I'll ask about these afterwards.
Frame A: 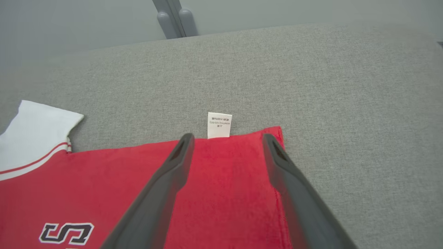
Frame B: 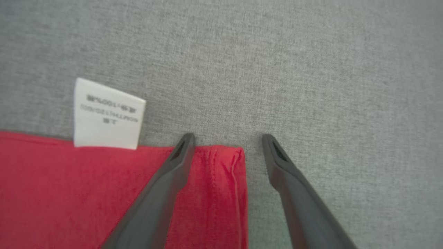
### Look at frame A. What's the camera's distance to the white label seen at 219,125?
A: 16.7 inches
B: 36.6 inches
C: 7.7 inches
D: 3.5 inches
C

